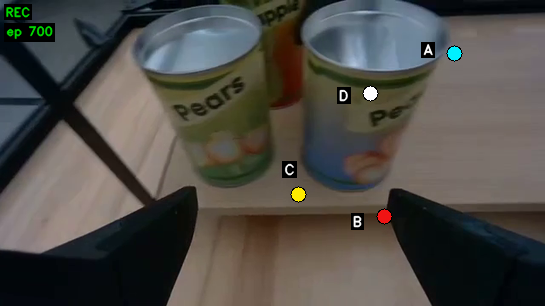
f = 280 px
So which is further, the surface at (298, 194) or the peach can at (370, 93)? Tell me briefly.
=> I'd go with the surface at (298, 194).
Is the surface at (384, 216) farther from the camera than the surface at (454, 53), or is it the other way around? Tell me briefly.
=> The surface at (454, 53), I'd say.
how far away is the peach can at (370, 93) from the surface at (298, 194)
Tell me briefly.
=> Approximately 9.0 cm.
